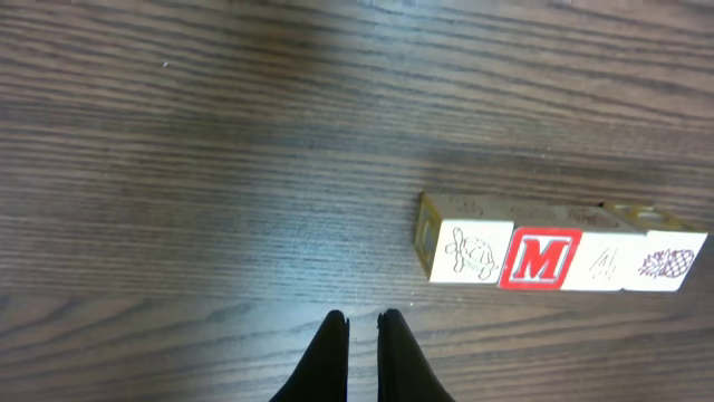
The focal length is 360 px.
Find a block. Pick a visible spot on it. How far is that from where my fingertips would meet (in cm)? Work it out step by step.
Where the fingertips would meet: pixel (355, 330), depth ≈ 9.5 cm
Block: pixel (673, 241), depth ≈ 15.4 cm
Ahead = object depth - fingertip depth = 15.4 - 9.5 = 5.9 cm
Right of the fingertips ≈ 13.6 cm
Down from the fingertips ≈ -1.7 cm
Total distance = sqrt(ahead^2 + right^2 + down^2) = sqrt(5.9^2 + 13.6^2 + (-1.7)^2) = 14.9 cm
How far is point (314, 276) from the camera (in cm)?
17.9
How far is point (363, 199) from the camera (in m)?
0.165
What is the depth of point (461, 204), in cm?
15.5
